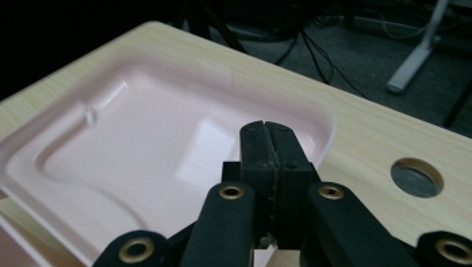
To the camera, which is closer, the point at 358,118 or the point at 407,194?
the point at 407,194

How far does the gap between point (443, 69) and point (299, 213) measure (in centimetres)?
161.4

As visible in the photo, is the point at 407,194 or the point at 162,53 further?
the point at 162,53

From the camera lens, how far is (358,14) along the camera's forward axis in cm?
175.0

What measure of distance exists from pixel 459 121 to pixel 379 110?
3.356 feet

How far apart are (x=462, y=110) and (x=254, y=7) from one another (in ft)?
3.573

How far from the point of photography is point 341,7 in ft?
5.916

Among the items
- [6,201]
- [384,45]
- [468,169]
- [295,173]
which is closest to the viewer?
[295,173]

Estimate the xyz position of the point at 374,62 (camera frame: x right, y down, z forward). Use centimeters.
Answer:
(67.8, -35.0, 142.9)

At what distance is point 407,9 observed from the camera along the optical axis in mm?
1697

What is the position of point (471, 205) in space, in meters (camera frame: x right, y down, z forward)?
(0.224, 0.069, 0.277)

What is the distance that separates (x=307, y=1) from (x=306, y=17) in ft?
0.270

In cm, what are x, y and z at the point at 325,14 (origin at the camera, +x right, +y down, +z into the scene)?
(54.8, -73.5, 178.1)

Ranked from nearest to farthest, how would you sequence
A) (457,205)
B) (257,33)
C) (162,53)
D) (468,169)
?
(457,205) → (468,169) → (162,53) → (257,33)

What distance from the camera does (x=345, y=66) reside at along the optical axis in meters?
1.432

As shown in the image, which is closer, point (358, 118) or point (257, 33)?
point (358, 118)

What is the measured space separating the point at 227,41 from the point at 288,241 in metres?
1.530

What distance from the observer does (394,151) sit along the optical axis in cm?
32.7

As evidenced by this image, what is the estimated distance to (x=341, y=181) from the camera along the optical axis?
0.307m

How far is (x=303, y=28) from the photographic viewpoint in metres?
1.674

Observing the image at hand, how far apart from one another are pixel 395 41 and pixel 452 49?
0.850 feet

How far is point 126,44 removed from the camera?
550 mm

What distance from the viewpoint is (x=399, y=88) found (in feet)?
4.083
